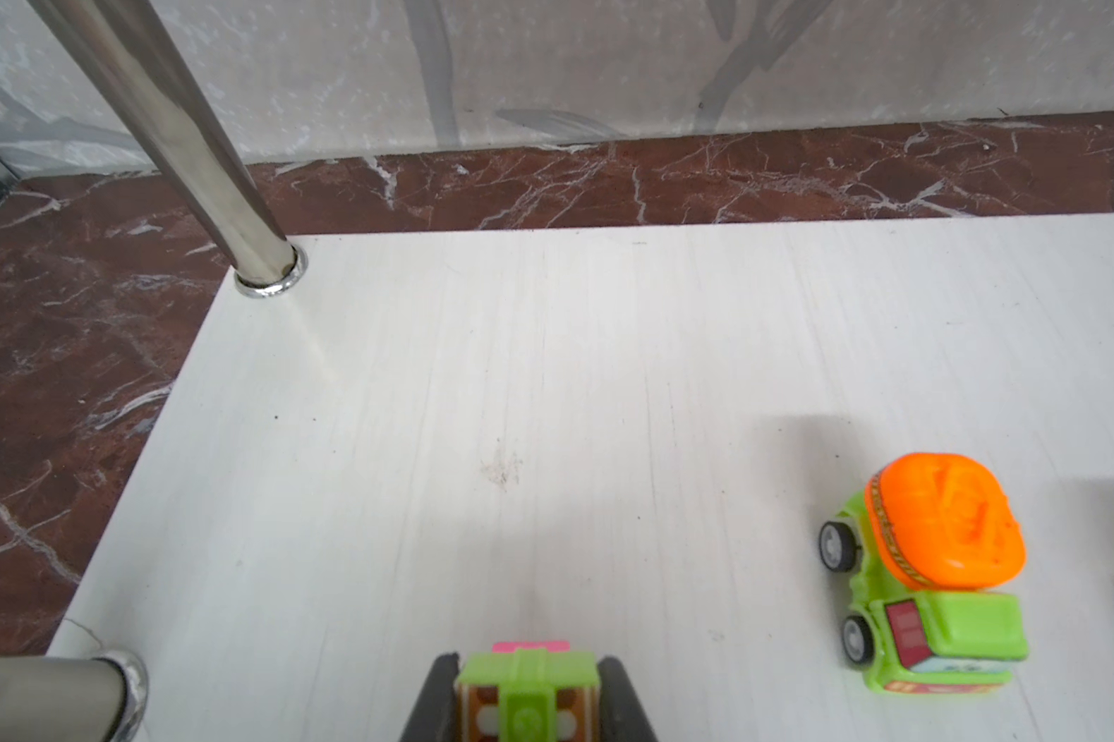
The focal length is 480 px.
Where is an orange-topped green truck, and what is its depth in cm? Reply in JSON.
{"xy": [925, 537], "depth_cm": 10.9}
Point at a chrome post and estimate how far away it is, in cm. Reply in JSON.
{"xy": [112, 35], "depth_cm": 14.2}
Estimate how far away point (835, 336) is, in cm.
17.5
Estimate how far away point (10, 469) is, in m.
0.247
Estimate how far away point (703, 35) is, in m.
0.328
